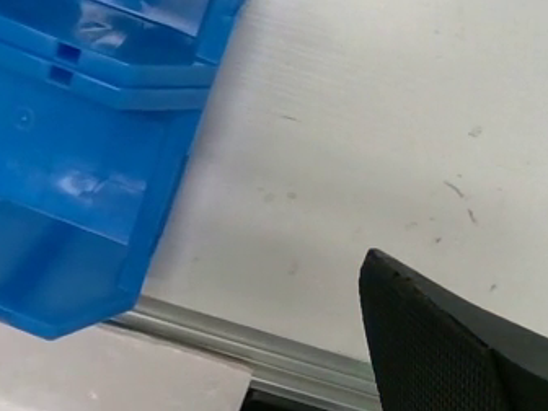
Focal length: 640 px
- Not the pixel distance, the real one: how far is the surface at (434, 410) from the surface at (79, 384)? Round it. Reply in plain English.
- The distance of the surface at (434, 410) from the surface at (79, 384) is about 43 cm.
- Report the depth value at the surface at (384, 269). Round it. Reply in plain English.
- From the viewpoint of this photo, the surface at (384, 269) is 14 cm away.
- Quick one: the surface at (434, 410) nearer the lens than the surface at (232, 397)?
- yes
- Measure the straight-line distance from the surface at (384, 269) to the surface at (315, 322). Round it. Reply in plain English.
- A string stretched from the surface at (384, 269) to the surface at (315, 322) would measure 33 cm.
